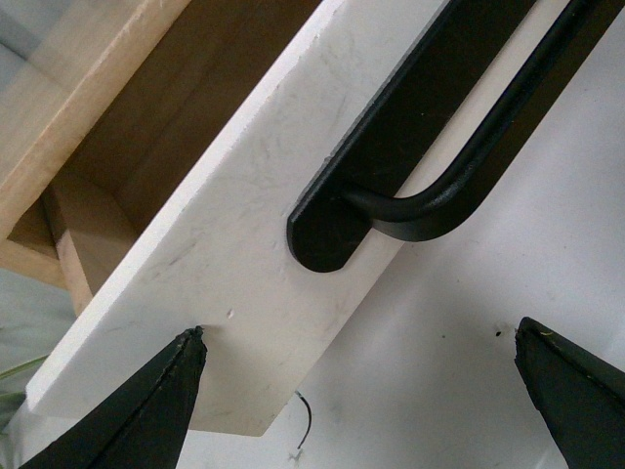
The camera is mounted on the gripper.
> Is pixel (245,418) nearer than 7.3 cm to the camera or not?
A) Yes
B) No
B) No
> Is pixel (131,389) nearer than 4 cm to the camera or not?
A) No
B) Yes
A) No
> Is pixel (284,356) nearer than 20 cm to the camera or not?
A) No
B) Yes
B) Yes
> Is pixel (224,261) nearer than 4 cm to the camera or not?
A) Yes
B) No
B) No
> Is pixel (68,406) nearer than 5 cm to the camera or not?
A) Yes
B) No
B) No
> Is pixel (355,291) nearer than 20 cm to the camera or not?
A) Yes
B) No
A) Yes
